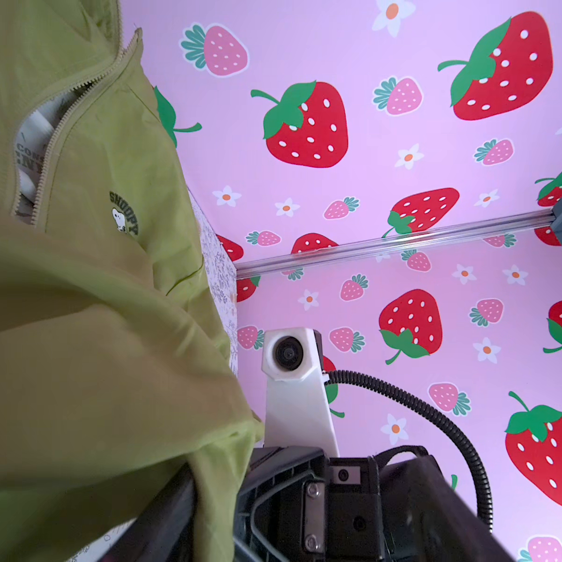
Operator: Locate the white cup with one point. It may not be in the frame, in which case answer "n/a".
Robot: n/a
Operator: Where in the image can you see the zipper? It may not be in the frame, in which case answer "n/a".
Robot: (67,116)
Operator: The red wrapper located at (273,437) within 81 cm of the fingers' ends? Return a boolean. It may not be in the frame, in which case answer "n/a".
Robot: n/a
